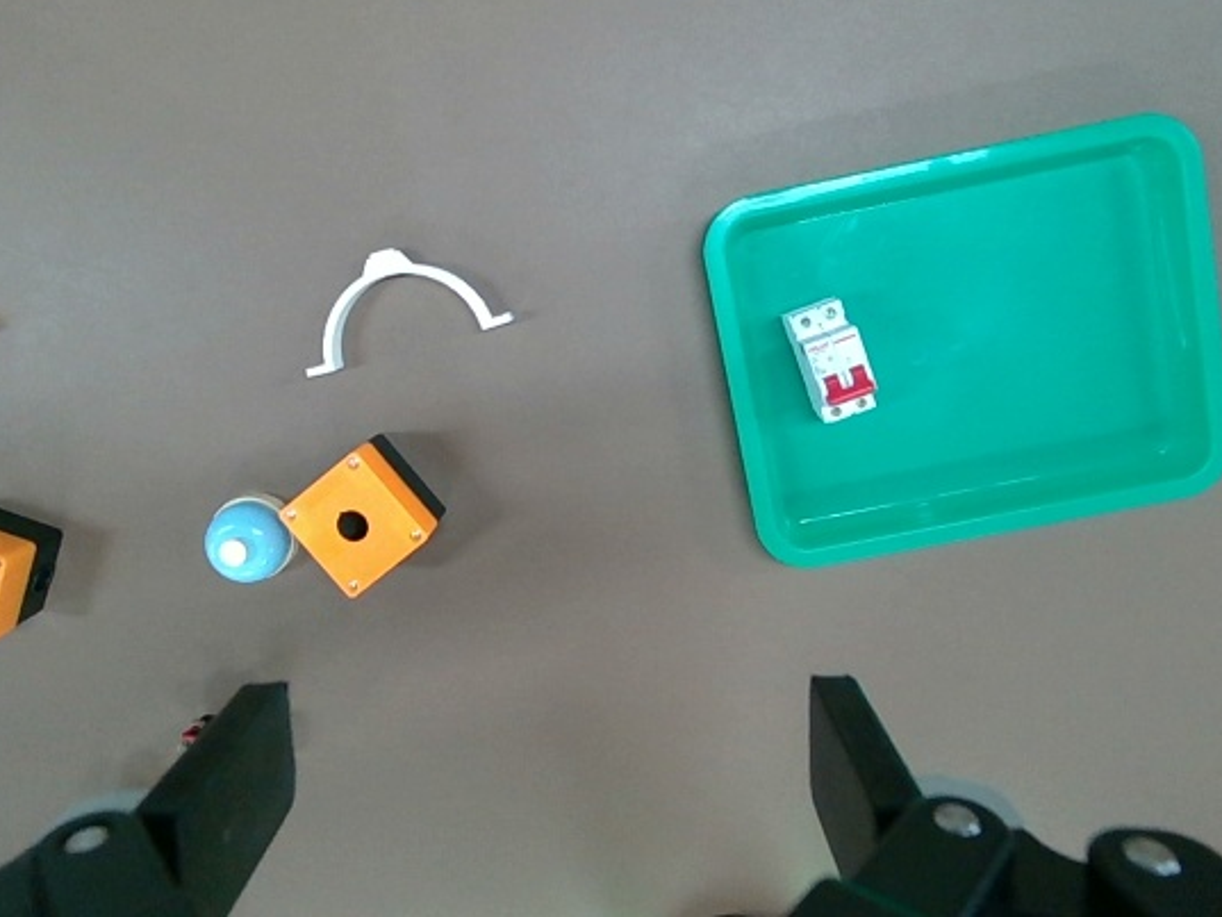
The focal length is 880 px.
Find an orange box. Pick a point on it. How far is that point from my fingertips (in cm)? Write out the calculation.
Where the fingertips would meet: pixel (550, 695), depth ≈ 16.4 cm
Orange box: pixel (367, 513), depth ≈ 59.1 cm
Ahead = object depth − fingertip depth = 59.1 − 16.4 = 42.7 cm
Right of the fingertips ≈ -15.1 cm
Down from the fingertips ≈ 3.3 cm
Total distance = √(ahead² + right² + down²) = √(42.7² + (-15.1)² + 3.3²) = 45.4 cm
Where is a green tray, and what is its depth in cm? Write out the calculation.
Position in the image: (1025, 281)
Edge pixels: (728, 390), (1215, 295)
Size in the image = √((1215 − 728)² + (390 − 295)²) = 496 px
Actual size ≈ 33.3 cm
Distance from the camera = focal length × actual size ÷ size in the image = 880 × 33.3 ÷ 496 = 59.1 cm
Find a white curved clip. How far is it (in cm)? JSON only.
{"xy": [387, 262], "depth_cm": 61.4}
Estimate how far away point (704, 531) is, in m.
0.651
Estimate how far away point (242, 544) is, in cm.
62.6
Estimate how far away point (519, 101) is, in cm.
60.7
